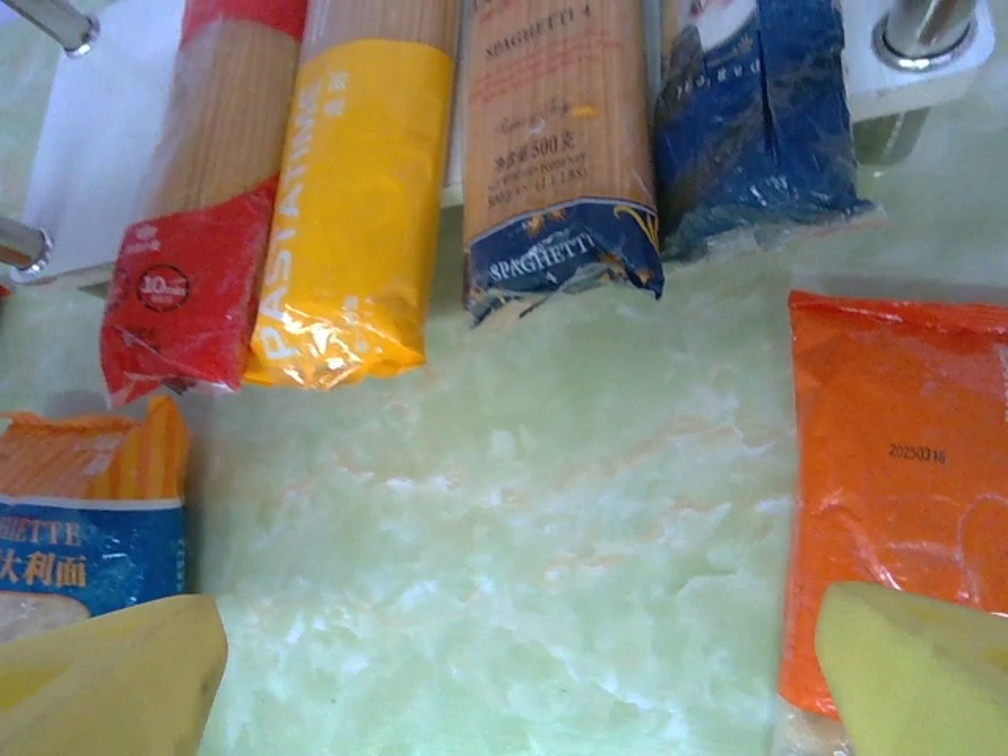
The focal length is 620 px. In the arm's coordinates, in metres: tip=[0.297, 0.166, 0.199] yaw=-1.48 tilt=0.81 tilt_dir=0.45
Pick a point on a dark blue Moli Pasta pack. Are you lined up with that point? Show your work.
Dark blue Moli Pasta pack: at (753, 145)
Going straight down, the gripper lands at: (675, 587)
Error right in the image: about 0.050 m
Error up in the image: about 0.130 m
Image right, in the arm's axes = (cos(yaw), sin(yaw)) = (cos(-1.48), sin(-1.48)) = (0.091, -0.996)
Image up, in the arm's axes = (-sin(yaw), cos(yaw)) = (0.996, 0.091)
Move = error right * image right + error up * image up = 0.050 * (0.091, -0.996) + 0.130 * (0.996, 0.091) = (0.134, -0.038) m
New position = tip + move = (0.297, 0.166) + (0.134, -0.038) = (0.431, 0.128) m
Length of the move = sqrt(0.134^2 + (-0.038)^2) = 0.139 m
Lined up (within 0.02 m)? 0.139 >= 0.02, so no
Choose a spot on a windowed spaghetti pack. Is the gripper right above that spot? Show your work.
Windowed spaghetti pack: at (92, 534)
Going straight down, the gripper lands at: (675, 587)
Error right in the image: about -0.275 m
Error up in the image: about 0.030 m
Image right, in the arm's axes = (cos(yaw), sin(yaw)) = (cos(-1.48), sin(-1.48)) = (0.091, -0.996)
Image up, in the arm's axes = (-sin(yaw), cos(yaw)) = (0.996, 0.091)
Move = error right * image right + error up * image up = -0.275 * (0.091, -0.996) + 0.030 * (0.996, 0.091) = (0.005, 0.277) m
New position = tip + move = (0.297, 0.166) + (0.005, 0.277) = (0.302, 0.443) m
Length of the move = sqrt(0.005^2 + 0.277^2) = 0.277 m
Lined up (within 0.02 m)? 0.277 >= 0.02, so no
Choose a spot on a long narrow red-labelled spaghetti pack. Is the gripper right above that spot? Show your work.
Long narrow red-labelled spaghetti pack: at (180, 315)
Going straight down, the gripper lands at: (675, 587)
Error right in the image: about -0.183 m
Error up in the image: about 0.116 m
Image right, in the arm's axes = (cos(yaw), sin(yaw)) = (cos(-1.48), sin(-1.48)) = (0.091, -0.996)
Image up, in the arm's axes = (-sin(yaw), cos(yaw)) = (0.996, 0.091)
Move = error right * image right + error up * image up = -0.183 * (0.091, -0.996) + 0.116 * (0.996, 0.091) = (0.099, 0.193) m
New position = tip + move = (0.297, 0.166) + (0.099, 0.193) = (0.396, 0.359) m
Length of the move = sqrt(0.099^2 + 0.193^2) = 0.217 m
Lined up (within 0.02 m)? 0.217 >= 0.02, so no
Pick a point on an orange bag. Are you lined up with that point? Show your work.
Orange bag: at (901, 381)
Going straight down, the gripper lands at: (675, 587)
Error right in the image: about 0.088 m
Error up in the image: about 0.066 m
Image right, in the arm's axes = (cos(yaw), sin(yaw)) = (cos(-1.48), sin(-1.48)) = (0.091, -0.996)
Image up, in the arm's axes = (-sin(yaw), cos(yaw)) = (0.996, 0.091)
Move = error right * image right + error up * image up = 0.088 * (0.091, -0.996) + 0.066 * (0.996, 0.091) = (0.074, -0.082) m
New position = tip + move = (0.297, 0.166) + (0.074, -0.082) = (0.371, 0.084) m
Length of the move = sqrt(0.074^2 + (-0.082)^2) = 0.110 m
Lined up (within 0.02 m)? 0.110 >= 0.02, so no
